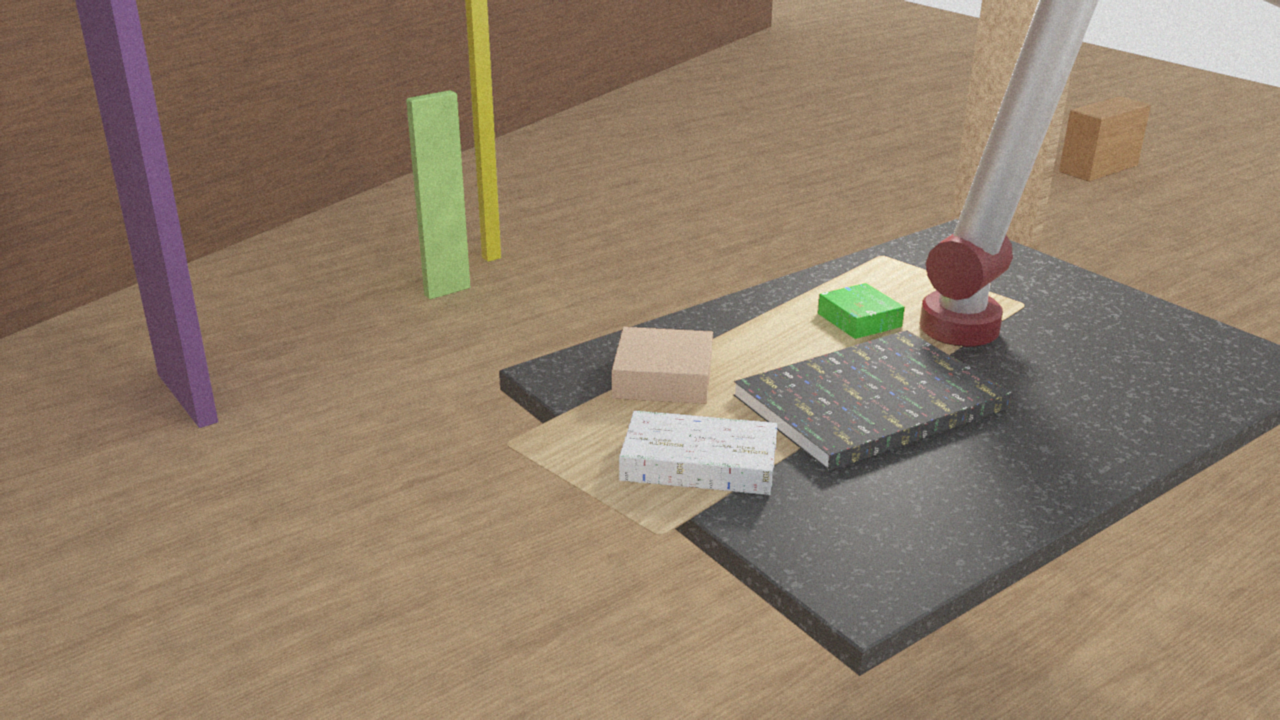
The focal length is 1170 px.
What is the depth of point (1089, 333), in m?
1.389
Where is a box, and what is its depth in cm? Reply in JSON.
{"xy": [662, 365], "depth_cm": 123.8}
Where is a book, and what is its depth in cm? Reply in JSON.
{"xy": [870, 398], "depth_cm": 121.5}
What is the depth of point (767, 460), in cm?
109.5
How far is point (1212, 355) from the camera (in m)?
1.342
